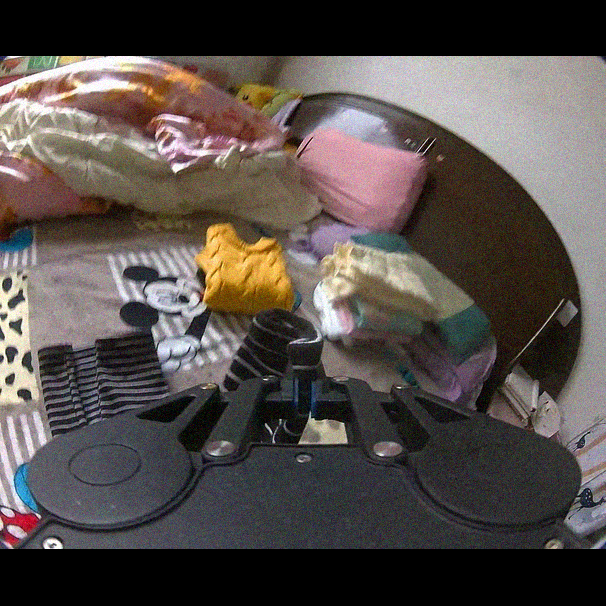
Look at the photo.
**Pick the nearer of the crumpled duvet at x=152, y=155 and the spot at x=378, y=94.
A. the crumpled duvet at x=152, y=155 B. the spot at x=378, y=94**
A

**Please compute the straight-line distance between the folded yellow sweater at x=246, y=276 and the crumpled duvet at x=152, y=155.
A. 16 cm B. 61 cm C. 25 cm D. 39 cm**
D

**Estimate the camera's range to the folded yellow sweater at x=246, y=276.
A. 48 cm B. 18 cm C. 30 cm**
A

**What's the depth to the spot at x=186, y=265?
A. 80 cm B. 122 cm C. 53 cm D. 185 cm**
C

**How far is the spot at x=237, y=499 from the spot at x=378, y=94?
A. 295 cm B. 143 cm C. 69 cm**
B

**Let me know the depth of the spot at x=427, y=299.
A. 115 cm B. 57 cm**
B

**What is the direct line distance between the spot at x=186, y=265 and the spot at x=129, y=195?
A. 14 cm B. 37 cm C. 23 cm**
C

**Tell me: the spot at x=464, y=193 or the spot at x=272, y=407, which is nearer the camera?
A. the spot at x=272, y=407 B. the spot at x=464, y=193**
A

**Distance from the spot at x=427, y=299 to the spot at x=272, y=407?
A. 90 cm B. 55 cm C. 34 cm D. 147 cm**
B

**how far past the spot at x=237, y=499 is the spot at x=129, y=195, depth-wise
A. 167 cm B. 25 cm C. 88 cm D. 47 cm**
D

